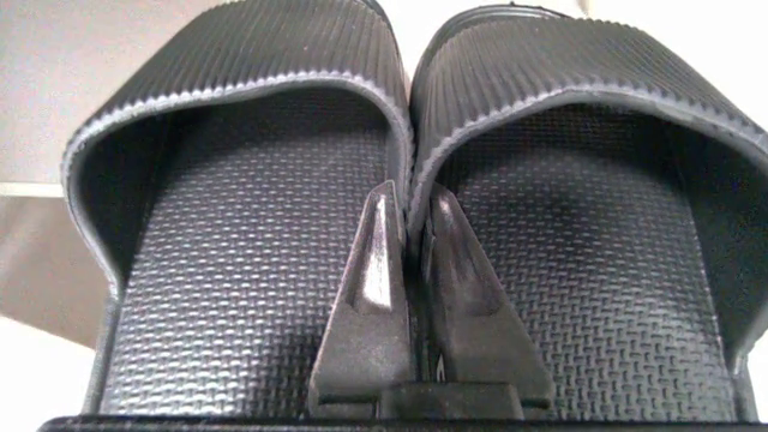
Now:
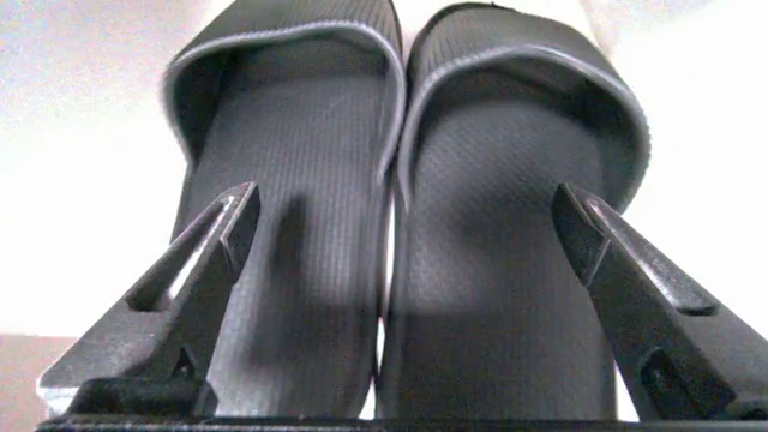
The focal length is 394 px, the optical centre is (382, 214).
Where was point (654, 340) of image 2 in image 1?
on the gripper
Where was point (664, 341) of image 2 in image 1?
on the gripper
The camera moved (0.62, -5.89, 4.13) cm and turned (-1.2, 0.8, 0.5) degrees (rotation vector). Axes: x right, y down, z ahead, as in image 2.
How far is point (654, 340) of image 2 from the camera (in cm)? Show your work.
Same point in image 1: it moves with the camera, so can't triangulate
Depth: about 8.0 cm
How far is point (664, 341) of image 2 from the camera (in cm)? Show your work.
Same point in image 1: it moves with the camera, so can't triangulate
Depth: about 7.7 cm
